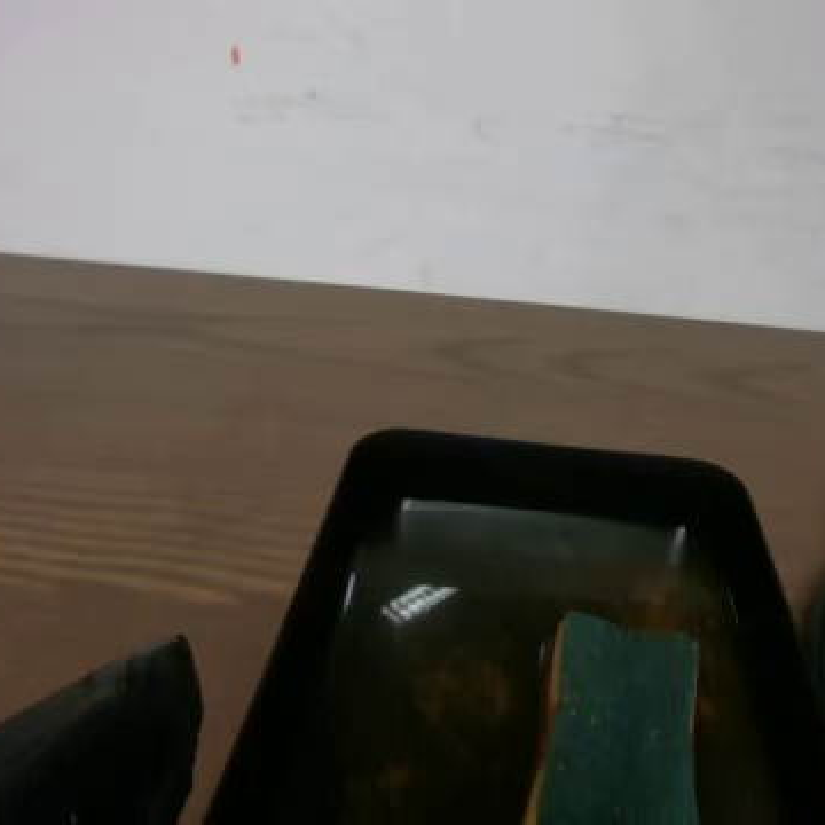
fingertips → the sponge at 617,778 = 156 millimeters
